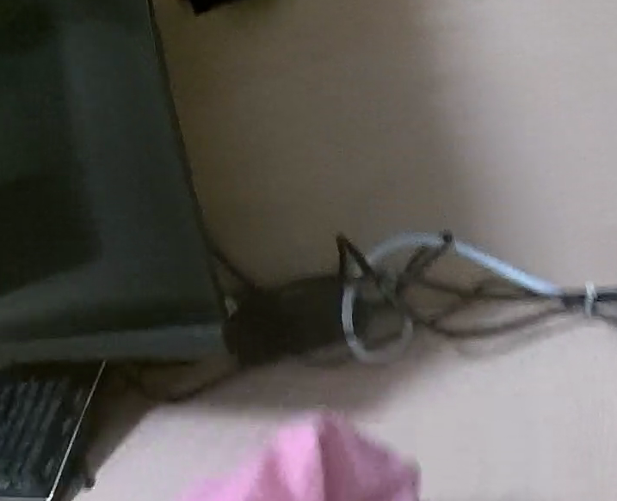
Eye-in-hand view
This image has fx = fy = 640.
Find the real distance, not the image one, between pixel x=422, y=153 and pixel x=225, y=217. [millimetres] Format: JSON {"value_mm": 193}
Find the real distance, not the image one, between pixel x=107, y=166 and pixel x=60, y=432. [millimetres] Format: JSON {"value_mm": 216}
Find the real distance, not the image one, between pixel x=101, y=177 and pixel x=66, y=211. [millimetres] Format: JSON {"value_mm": 41}
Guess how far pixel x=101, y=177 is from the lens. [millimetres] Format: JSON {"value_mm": 359}
